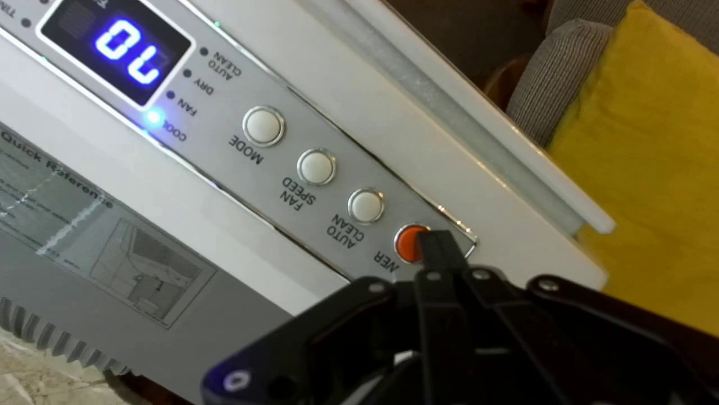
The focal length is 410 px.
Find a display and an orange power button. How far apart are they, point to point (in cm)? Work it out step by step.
Display: at (117, 48), depth ≈ 14.6 cm
Orange power button: at (408, 243), depth ≈ 17.4 cm
Gap across the image ≈ 12.8 cm
Depth gap = 17.4 − 14.6 = 2.8 cm
Straight-line distance = √(gap across the image² + depth gap²) = √(12.8² + 2.8²) = 13.1 cm
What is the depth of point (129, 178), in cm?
15.4
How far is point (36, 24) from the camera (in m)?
0.14
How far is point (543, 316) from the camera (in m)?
0.10
